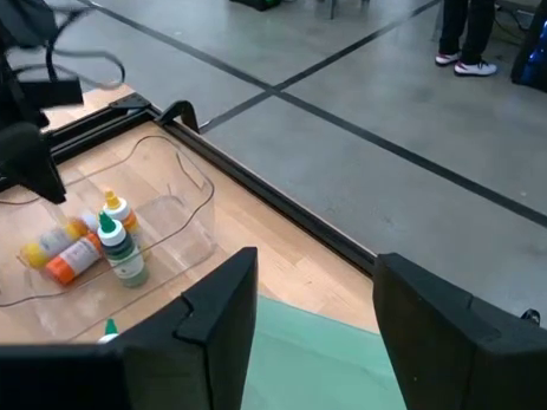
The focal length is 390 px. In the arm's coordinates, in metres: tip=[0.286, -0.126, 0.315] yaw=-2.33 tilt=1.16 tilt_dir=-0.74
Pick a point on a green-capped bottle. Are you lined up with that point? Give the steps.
Green-capped bottle: pixel (124, 253)
Where the gripper would land if lowered straight down: below the image
Offset right in the image ≈ -0.203 m
Offset up in the image ≈ 0.206 m
Image right, in the arm's axes = (cos(yaw), sin(yaw)) = (cos(-2.33), sin(-2.33)) = (-0.688, -0.725)
Image up, in the arm's axes = (-sin(yaw), cos(yaw)) = (0.725, -0.688)
Move = offset right × image right + offset up × image up = -0.203 × (-0.688, -0.725) + 0.206 × (0.725, -0.688) = (0.289, 0.005) m
Target = tip + move = (0.286, -0.126) + (0.289, 0.005) = (0.575, -0.121) m
Length of the move = √(0.289² + 0.005²) = 0.289 m
Lined up (within 0.02 m)? 0.289 ≥ 0.02, so no
